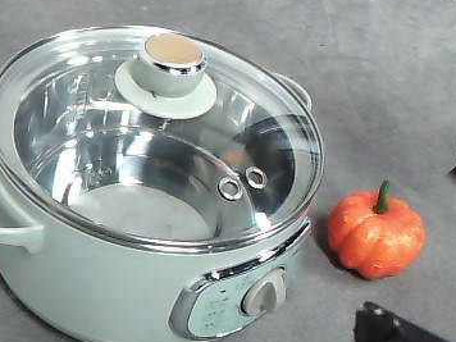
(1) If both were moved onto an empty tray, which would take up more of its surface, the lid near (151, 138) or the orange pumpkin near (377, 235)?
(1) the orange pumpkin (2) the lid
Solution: 2
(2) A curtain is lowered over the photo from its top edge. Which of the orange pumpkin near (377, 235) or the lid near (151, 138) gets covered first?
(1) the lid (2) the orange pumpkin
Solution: 1
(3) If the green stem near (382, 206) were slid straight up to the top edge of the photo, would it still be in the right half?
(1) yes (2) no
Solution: 1
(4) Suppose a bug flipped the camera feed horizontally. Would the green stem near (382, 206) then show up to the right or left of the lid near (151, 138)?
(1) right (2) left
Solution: 2
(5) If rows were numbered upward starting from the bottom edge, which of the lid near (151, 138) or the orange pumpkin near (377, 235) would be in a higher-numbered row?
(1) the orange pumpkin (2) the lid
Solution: 2
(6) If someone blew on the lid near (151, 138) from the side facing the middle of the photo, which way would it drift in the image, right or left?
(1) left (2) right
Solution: 1
